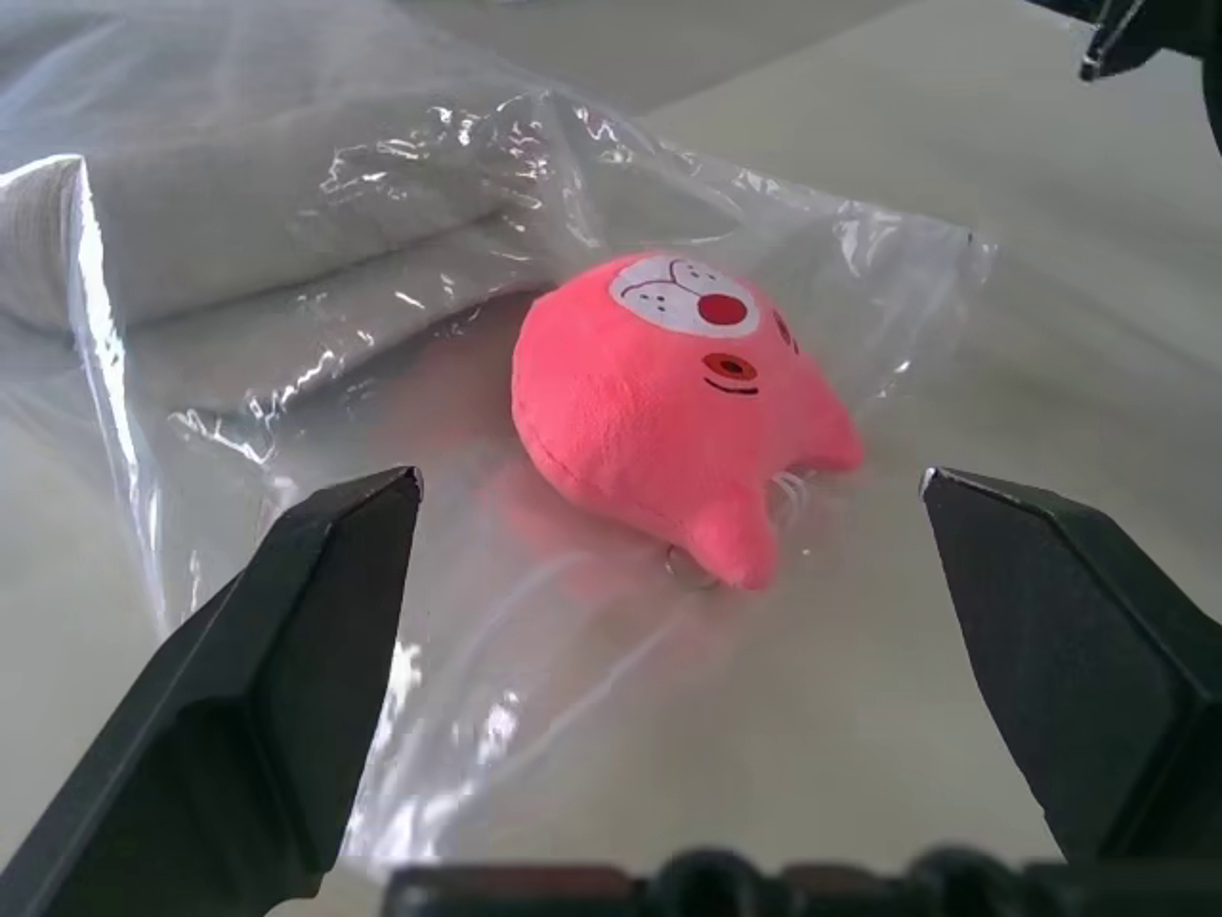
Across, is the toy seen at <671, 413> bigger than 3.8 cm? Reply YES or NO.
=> YES
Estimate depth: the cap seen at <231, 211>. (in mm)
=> Depth: 191 mm.
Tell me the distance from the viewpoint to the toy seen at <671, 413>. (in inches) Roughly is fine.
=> Roughly 7 in.
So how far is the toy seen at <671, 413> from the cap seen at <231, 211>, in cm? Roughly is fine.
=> Straight line: 12 cm.
